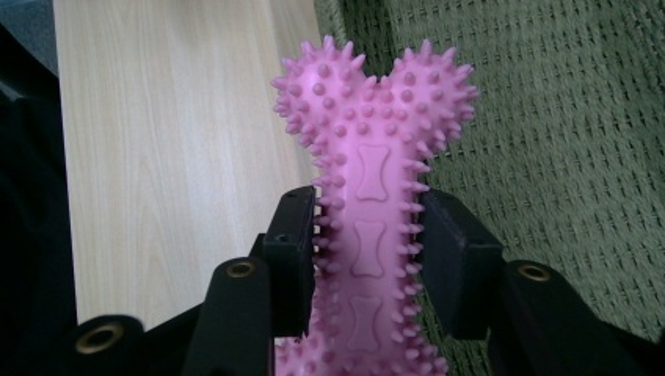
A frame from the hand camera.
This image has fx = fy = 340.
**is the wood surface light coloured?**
yes, it's light

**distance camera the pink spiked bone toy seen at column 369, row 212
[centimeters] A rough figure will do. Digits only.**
8

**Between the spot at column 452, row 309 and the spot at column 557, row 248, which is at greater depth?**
spot at column 557, row 248

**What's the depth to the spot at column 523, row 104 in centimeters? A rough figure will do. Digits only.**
28

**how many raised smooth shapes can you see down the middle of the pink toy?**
there are three raised shapes down the middle.

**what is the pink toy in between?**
the two black gripper fingers

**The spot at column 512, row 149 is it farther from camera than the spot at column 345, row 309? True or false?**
True.

